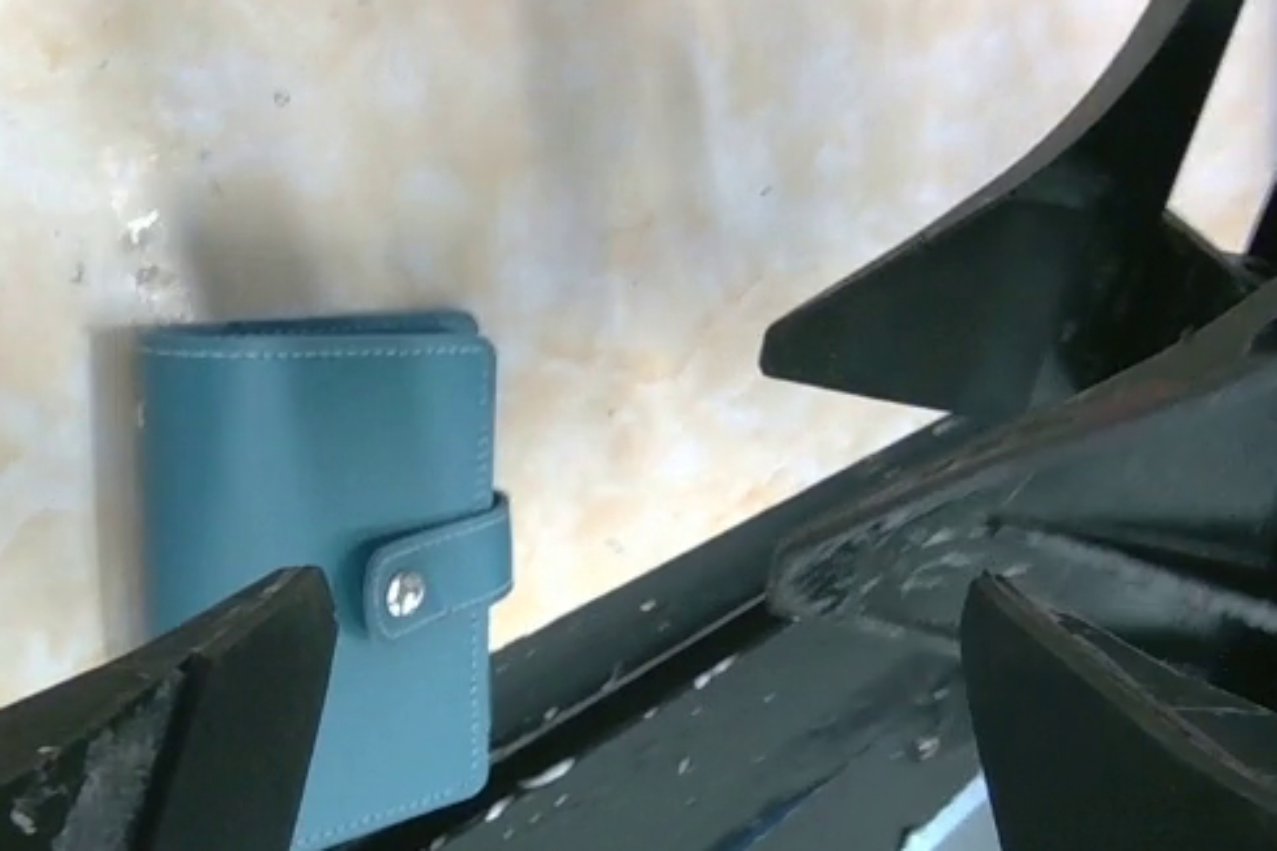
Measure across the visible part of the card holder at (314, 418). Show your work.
Physical size ≈ 10.7 cm
Edge pixels: (314, 320), (343, 839)
Size in the image = sqrt((343 - 314)^2 + (839 - 320)^2) = 520 px
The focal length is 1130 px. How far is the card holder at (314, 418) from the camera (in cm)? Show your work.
Distance from the camera = focal length * physical size / size in the image = 1130 * 10.7 / 520 = 23.3 cm
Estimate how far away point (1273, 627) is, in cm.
16.2
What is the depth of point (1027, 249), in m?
0.24
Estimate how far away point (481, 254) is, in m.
0.26
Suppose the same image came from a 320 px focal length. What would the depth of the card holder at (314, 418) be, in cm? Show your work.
Distance from the camera = focal length * physical size / size in the image = 320 * 10.7 / 520 = 6.6 cm
